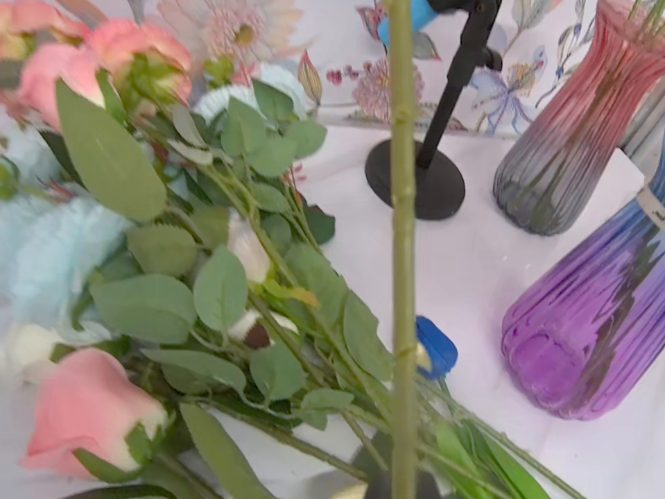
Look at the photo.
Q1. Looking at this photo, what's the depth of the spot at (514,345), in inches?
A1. 13.6 in, roughly.

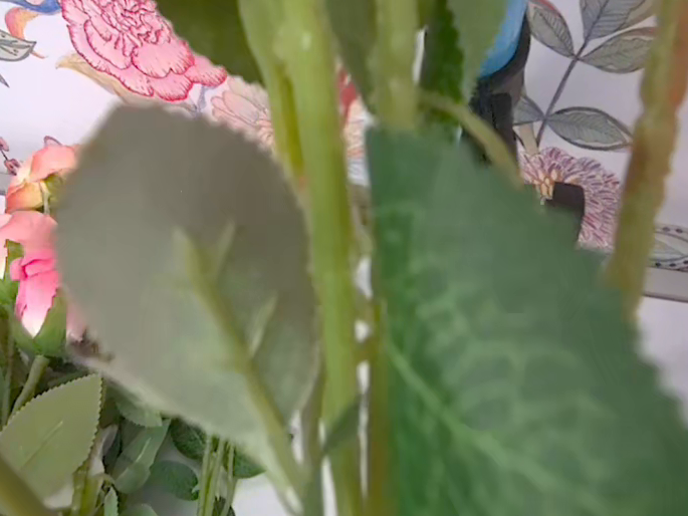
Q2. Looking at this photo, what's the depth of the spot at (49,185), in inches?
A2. 17.9 in, roughly.

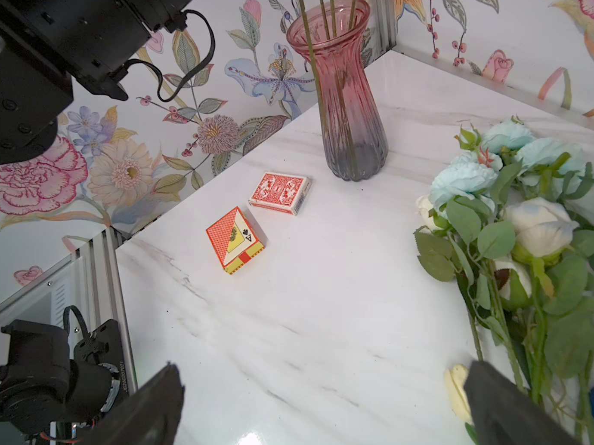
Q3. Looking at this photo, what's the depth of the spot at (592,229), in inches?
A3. 11.7 in, roughly.

